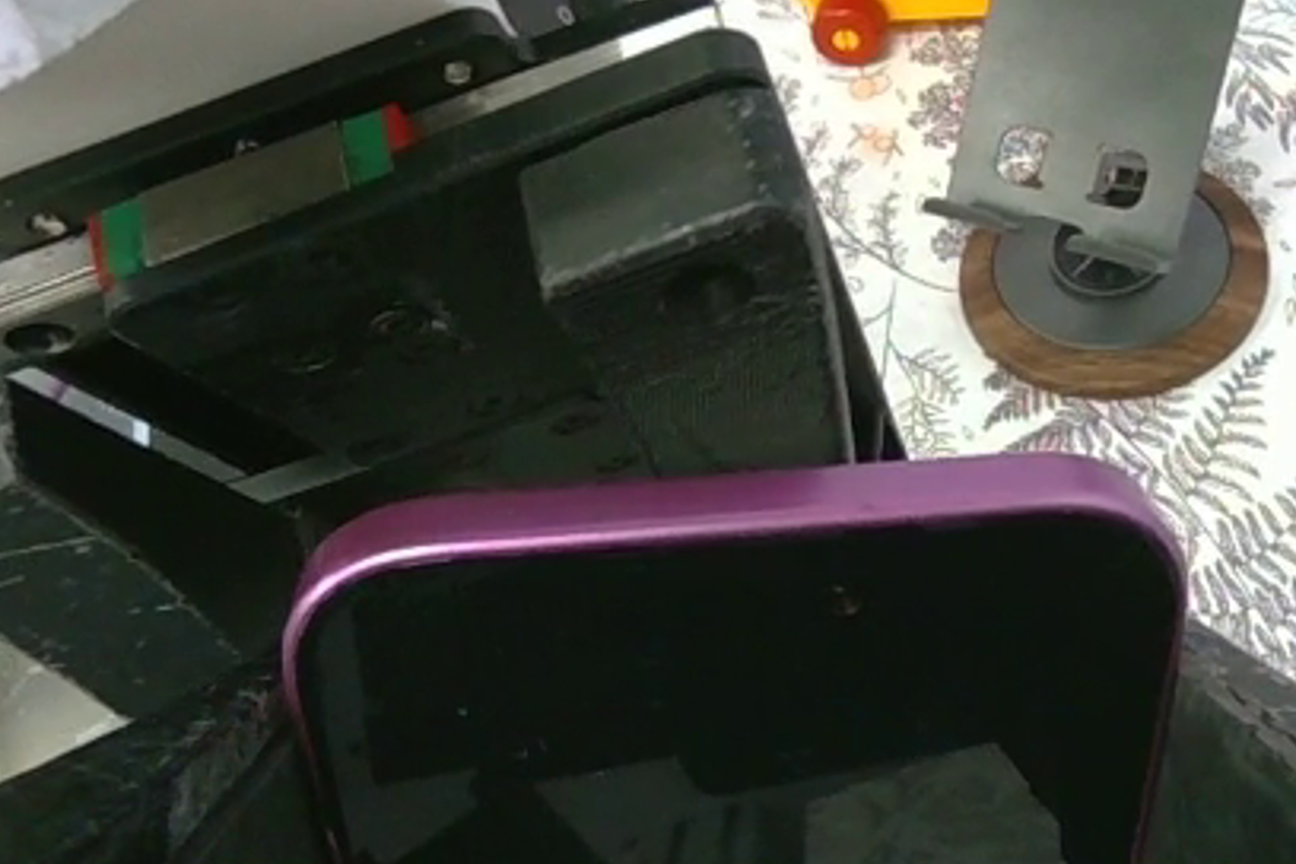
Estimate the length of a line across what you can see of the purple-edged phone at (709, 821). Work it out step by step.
Actual size ≈ 6.8 cm
Endpoints: (328, 821), (1141, 821)
Size in the image = 1141 - 328 = 813 px
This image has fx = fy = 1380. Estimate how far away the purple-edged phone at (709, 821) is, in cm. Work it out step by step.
Depth = focal length * actual size / size in the image = 1380 * 6.8 / 813 = 11.5 cm
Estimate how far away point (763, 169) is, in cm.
10.6
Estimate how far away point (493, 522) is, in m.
0.10
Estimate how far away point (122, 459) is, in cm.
12.5
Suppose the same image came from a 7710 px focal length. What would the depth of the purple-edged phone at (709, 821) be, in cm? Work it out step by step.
Depth = focal length * actual size / size in the image = 7710 * 6.8 / 813 = 64.5 cm
